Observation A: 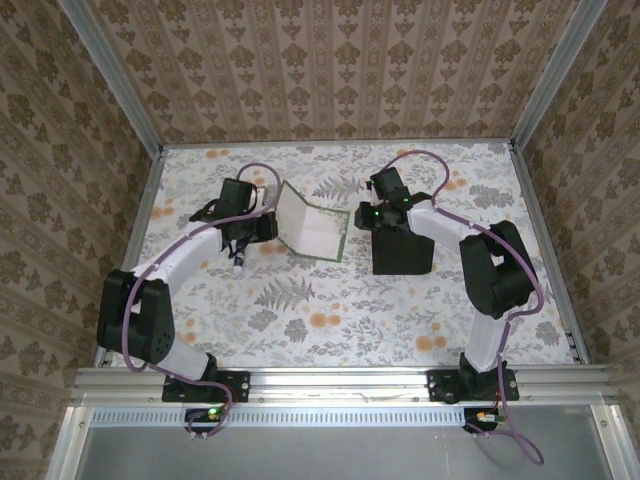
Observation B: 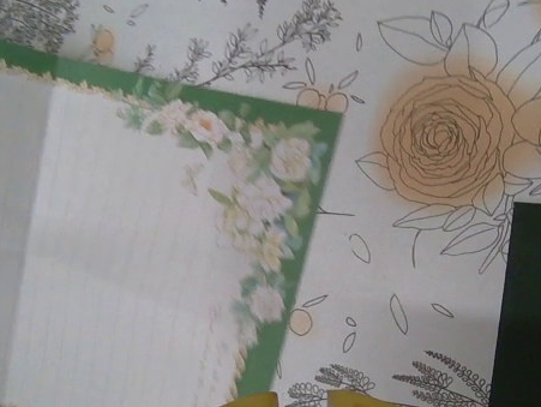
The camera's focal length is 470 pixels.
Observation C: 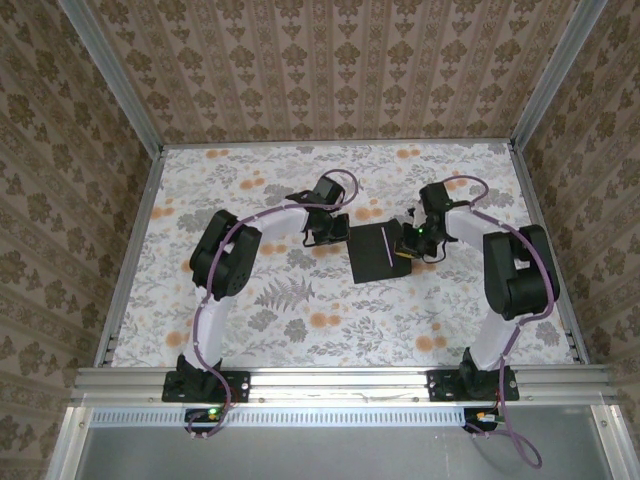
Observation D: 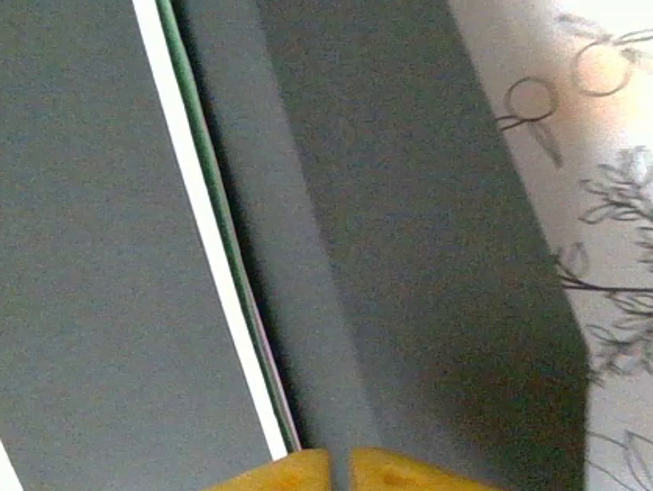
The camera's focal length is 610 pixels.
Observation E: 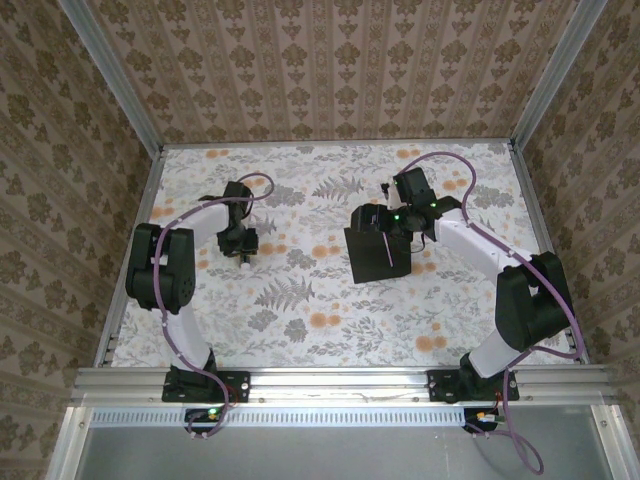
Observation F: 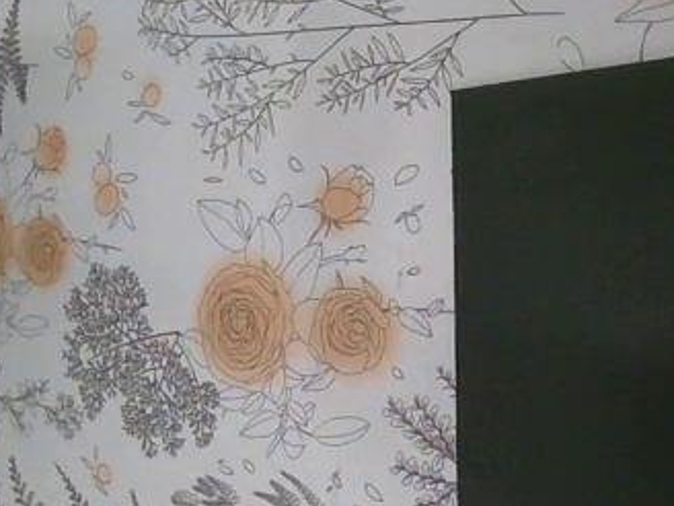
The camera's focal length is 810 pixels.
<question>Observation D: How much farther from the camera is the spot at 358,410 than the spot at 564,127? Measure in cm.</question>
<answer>3.1</answer>
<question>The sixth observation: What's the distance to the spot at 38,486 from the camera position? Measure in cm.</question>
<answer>32.4</answer>
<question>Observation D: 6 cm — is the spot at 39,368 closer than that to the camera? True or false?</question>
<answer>False.</answer>
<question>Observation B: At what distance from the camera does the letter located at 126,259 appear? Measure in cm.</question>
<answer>20.0</answer>
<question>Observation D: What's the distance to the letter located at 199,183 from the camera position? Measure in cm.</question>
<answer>10.4</answer>
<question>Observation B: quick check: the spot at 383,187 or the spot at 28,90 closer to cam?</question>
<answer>spot at 383,187</answer>
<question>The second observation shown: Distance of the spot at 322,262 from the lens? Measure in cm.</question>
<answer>16.0</answer>
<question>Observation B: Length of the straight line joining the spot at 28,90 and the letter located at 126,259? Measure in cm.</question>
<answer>9.4</answer>
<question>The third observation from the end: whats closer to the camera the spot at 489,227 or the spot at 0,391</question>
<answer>spot at 489,227</answer>
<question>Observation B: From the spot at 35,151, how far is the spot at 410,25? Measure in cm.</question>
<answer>17.7</answer>
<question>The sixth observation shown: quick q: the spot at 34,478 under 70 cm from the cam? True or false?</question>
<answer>True.</answer>
